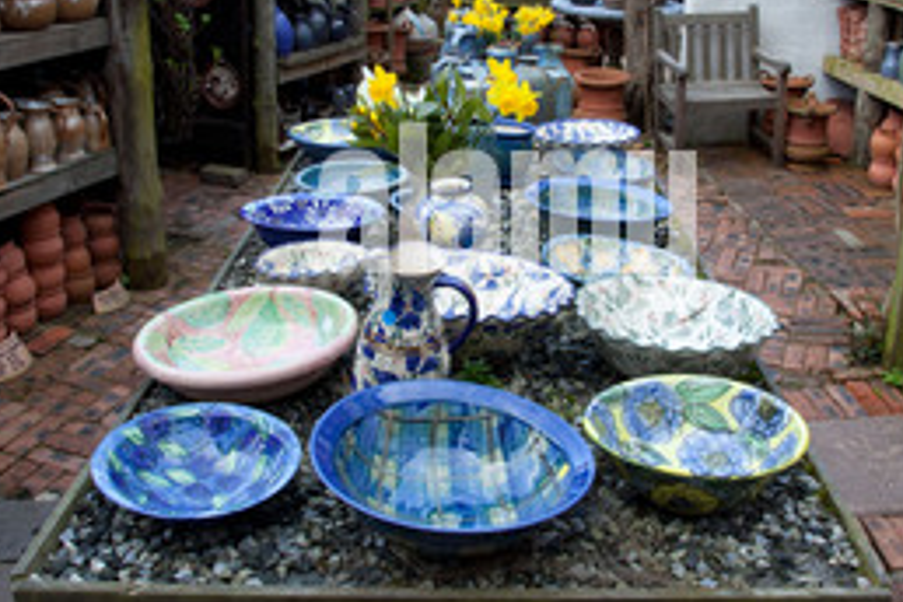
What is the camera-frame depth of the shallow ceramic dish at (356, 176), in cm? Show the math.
Opposite edges: (296, 172), (406, 178)
Real size across the view ≈ 37.9 cm
Size in the image = √((406 - 296)² + (178 - 172)²) = 110 px
Focal length ≈ 1070 px
Depth = focal length × real size / size in the image = 1070 × 37.9 / 110 = 368.7 cm
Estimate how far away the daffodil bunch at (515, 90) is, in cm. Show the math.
Opposite edges: (509, 60), (509, 119)
Real size across the view ≈ 19.5 cm
Size in the image = 119 - 60 = 59 px
Depth = focal length × real size / size in the image = 1070 × 19.5 / 59 = 353.6 cm
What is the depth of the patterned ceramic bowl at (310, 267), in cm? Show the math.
Opposite edges: (256, 258), (365, 274)
Real size across the view ≈ 30.8 cm
Size in the image = √((365 - 256)² + (274 - 258)²) = 110 px
Depth = focal length × real size / size in the image = 1070 × 30.8 / 110 = 299.6 cm
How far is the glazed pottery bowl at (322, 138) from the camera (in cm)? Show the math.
Opposite edges: (290, 142), (351, 126)
Real size across the view ≈ 24.2 cm
Size in the image = √((351 - 290)² + (142 - 126)²) = 63 px
Depth = focal length × real size / size in the image = 1070 × 24.2 / 63 = 411.0 cm
